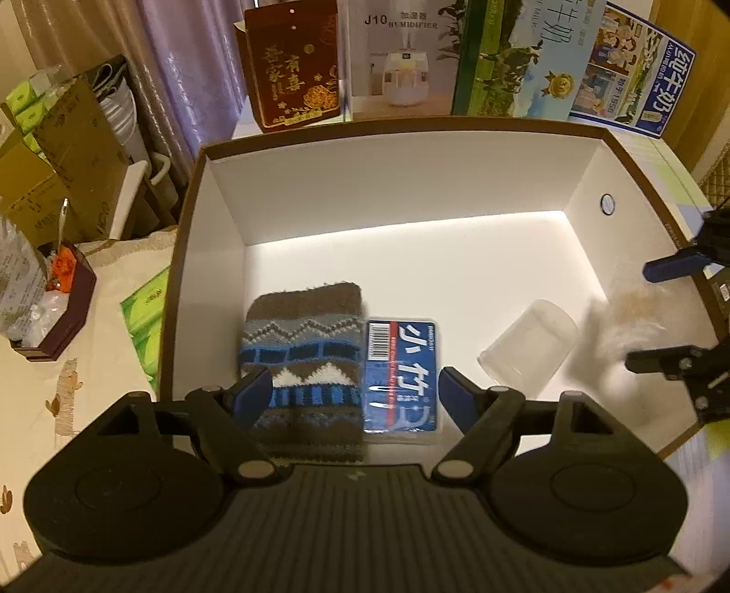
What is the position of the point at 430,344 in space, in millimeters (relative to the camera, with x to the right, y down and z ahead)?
(49, 37, 224)

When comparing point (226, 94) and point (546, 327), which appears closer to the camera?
point (546, 327)

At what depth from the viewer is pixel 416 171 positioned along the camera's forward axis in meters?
0.254

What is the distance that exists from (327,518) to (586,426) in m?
0.074

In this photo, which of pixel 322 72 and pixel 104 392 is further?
pixel 104 392

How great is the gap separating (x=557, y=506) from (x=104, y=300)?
2.699ft

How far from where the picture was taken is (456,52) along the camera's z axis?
0.320 m

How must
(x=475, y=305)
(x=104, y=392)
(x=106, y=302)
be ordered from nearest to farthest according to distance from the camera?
(x=475, y=305)
(x=104, y=392)
(x=106, y=302)

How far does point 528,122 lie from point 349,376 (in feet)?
0.761

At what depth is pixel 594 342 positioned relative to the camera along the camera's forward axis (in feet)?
0.813

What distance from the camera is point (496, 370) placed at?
236 mm

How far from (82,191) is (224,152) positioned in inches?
31.20

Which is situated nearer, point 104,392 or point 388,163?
point 388,163

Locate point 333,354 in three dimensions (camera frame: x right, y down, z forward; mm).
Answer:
(-14, 41, 210)

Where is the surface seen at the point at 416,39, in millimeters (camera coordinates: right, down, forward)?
(67, -282, 305)

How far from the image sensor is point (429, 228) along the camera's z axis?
1.016 feet

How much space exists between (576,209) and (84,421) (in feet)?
2.815

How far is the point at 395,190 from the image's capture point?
271mm

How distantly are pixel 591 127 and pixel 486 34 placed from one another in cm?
18.0

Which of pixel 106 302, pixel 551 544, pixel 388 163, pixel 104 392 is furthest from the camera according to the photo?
pixel 106 302

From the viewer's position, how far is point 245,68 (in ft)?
1.039

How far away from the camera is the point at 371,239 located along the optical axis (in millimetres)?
306

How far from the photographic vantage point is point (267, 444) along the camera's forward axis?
0.197 m
